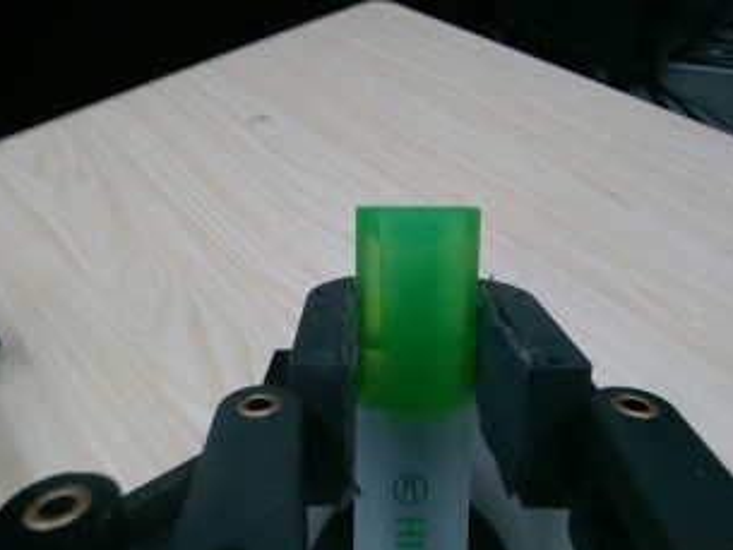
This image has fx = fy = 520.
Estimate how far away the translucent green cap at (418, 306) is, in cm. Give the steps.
Actual size ≈ 3.8 cm
Opposite edges: (418, 207), (418, 416)
Size in the image = 416 - 207 = 209 px
Depth = focal length × actual size / size in the image = 520 × 3.8 / 209 = 9.5 cm
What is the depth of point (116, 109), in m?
0.402
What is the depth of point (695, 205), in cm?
30.7
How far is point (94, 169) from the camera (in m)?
0.351
